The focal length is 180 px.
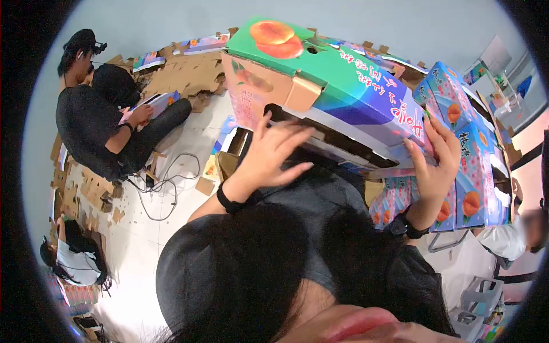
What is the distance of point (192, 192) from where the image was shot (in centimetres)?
89.1

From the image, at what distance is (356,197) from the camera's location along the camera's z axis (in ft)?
1.44

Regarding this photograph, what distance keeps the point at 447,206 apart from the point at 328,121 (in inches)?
15.07

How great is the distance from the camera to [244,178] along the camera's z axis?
0.31 m

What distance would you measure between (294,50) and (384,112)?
0.13 metres

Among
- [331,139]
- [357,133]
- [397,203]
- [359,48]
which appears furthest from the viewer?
[359,48]

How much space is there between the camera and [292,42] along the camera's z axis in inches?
6.87

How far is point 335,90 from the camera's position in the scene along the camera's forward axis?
0.595 feet

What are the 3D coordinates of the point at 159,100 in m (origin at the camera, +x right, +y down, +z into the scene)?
(-0.822, -0.442, 0.829)

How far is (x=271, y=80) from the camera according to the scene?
0.619ft

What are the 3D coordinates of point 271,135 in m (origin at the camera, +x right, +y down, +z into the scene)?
(-0.029, -0.059, 0.297)

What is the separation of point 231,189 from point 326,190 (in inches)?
8.79

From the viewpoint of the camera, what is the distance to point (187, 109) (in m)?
0.93

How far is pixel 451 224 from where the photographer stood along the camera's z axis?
0.901 ft

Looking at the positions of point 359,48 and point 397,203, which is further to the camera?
point 359,48

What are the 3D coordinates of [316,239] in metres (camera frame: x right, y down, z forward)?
(0.040, 0.099, 0.233)

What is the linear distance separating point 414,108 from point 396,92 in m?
0.04

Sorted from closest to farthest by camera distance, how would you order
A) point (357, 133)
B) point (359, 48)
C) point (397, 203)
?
point (357, 133), point (397, 203), point (359, 48)

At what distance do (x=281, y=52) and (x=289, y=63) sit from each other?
2.1 cm

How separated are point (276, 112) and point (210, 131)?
899 millimetres

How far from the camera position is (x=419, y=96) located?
1.508 ft
